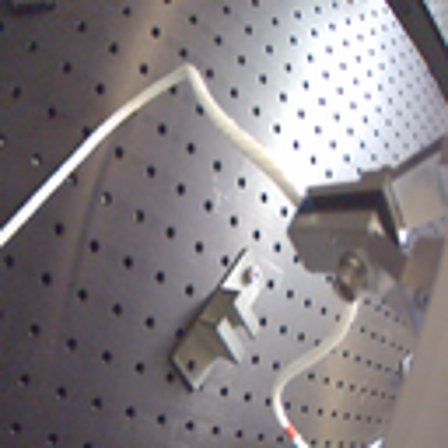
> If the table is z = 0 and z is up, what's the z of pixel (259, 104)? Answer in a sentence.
It's 0.0 centimetres up.
